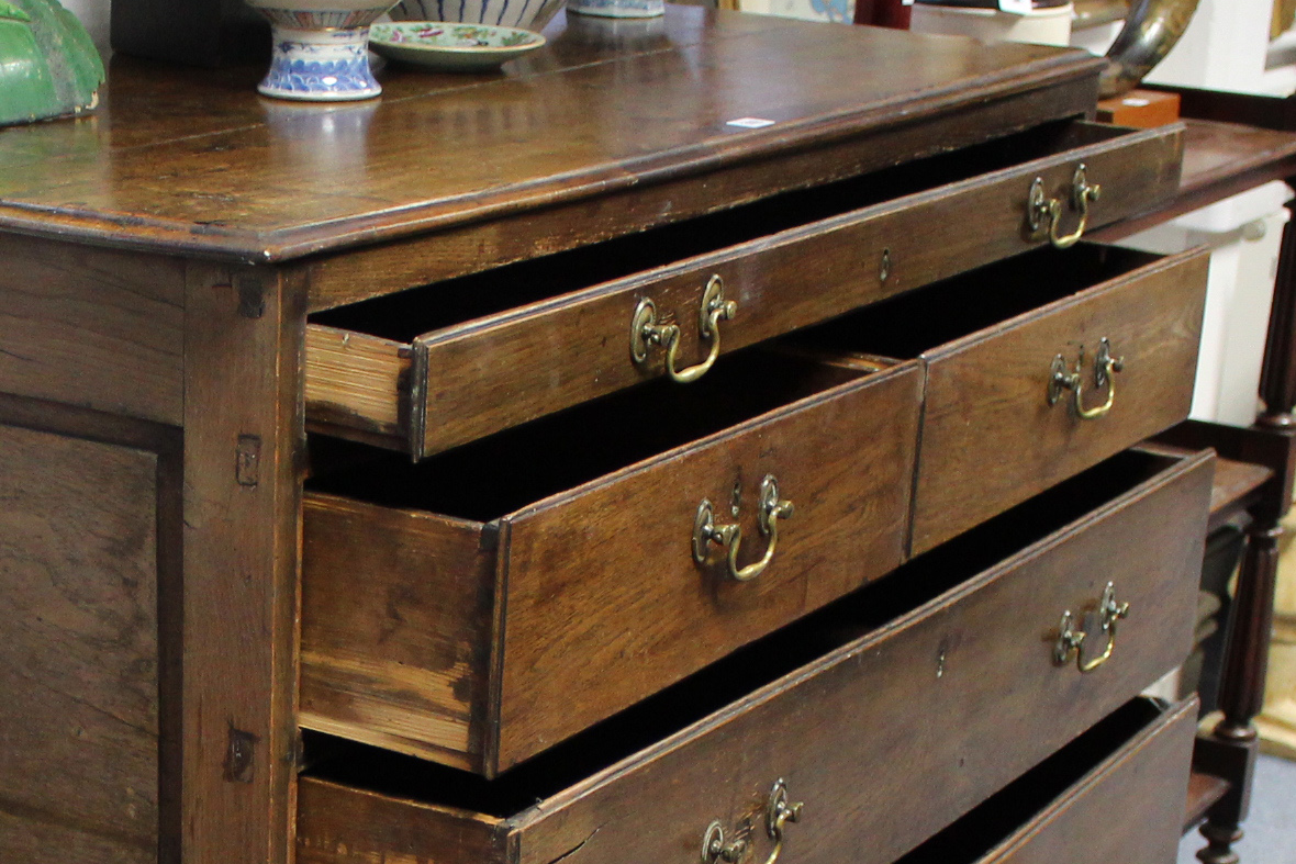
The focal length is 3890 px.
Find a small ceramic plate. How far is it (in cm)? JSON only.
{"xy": [453, 43], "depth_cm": 412.7}
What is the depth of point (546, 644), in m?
3.402
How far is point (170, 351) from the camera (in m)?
3.343
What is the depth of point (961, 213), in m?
4.032
